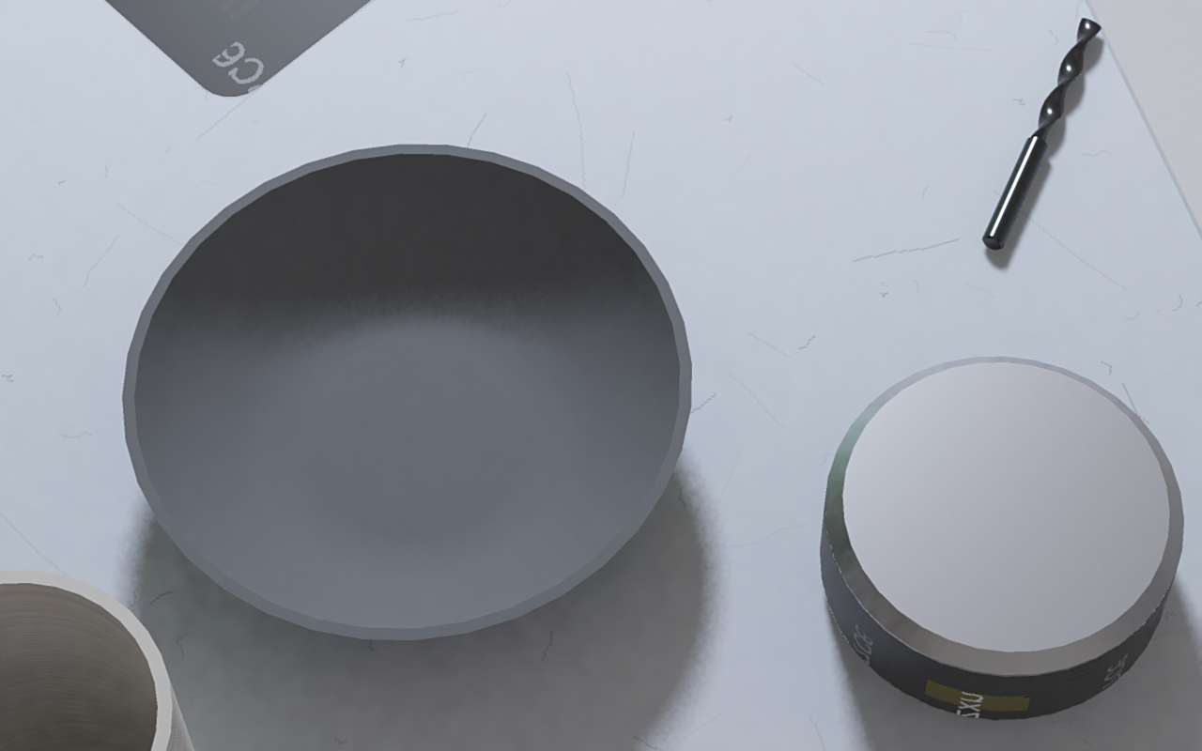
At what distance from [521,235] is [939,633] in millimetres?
157

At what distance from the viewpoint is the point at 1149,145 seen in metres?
0.806

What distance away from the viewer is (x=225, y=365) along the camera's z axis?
0.764 metres

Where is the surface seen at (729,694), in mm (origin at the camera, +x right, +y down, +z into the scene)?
(31, 77, 730)

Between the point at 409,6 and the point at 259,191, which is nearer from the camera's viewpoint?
the point at 259,191

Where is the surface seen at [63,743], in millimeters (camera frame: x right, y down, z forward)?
(-125, 86, 705)

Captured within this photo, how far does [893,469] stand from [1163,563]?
0.219 feet

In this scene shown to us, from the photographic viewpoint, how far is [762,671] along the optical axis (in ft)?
2.403

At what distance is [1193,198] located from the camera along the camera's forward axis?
5.132 feet

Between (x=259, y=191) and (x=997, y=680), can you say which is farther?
(x=259, y=191)

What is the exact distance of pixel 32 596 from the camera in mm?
637

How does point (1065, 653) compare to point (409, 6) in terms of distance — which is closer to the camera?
point (1065, 653)

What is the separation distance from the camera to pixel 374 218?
0.778 metres

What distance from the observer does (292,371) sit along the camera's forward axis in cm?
77.1

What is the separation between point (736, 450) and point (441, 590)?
0.085m

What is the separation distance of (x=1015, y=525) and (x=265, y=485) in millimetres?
186

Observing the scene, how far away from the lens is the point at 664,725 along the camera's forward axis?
2.381 feet
